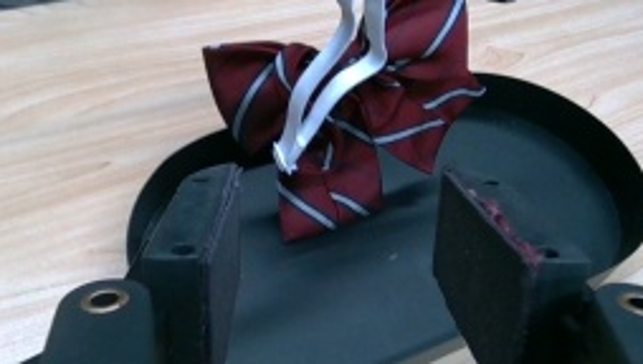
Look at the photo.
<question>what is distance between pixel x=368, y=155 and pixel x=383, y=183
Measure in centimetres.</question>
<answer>3.3 cm</answer>
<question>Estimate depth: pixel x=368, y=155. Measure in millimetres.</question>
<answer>305 mm</answer>
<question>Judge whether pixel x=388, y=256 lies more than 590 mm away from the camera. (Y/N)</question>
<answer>N</answer>
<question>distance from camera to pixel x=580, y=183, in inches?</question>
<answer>14.2 in</answer>
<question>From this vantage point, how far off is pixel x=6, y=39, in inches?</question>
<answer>14.6 in</answer>
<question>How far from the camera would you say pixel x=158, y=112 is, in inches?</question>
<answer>13.7 in</answer>
